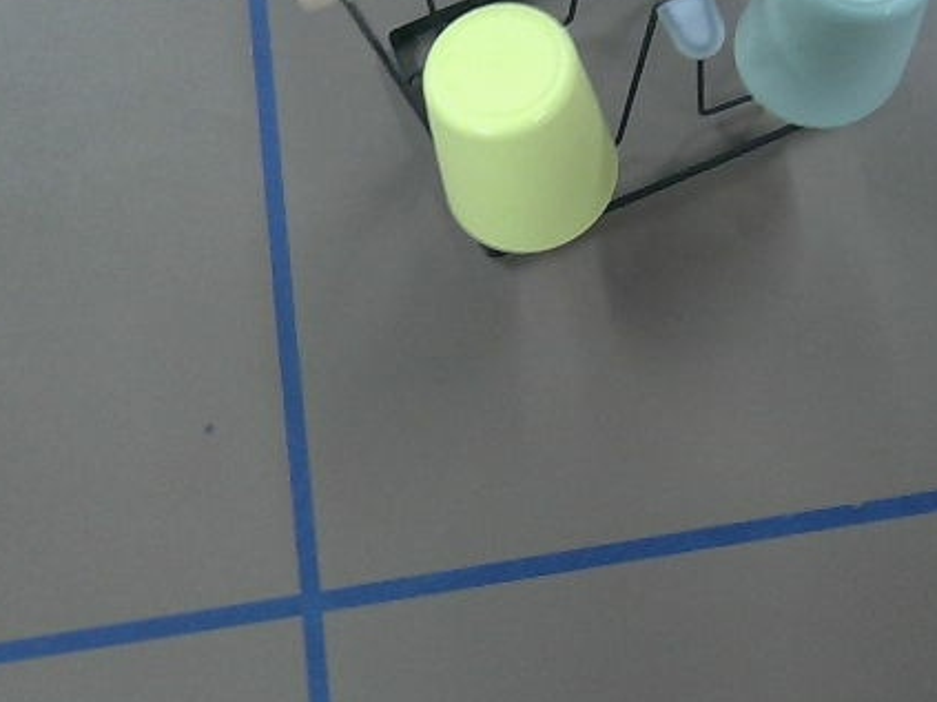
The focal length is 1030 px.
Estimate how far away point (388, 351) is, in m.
0.523
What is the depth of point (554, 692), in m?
0.491
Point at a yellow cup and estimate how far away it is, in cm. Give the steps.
Pixel: (528, 162)
Edges: (476, 9), (555, 247)
Size in pixels = √((555 - 476)² + (247 - 9)²) = 251 px
True size ≈ 10.4 cm
Distance = focal length · true size / size in pixels = 1030 · 10.4 / 251 = 42.7 cm
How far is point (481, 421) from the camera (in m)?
0.515
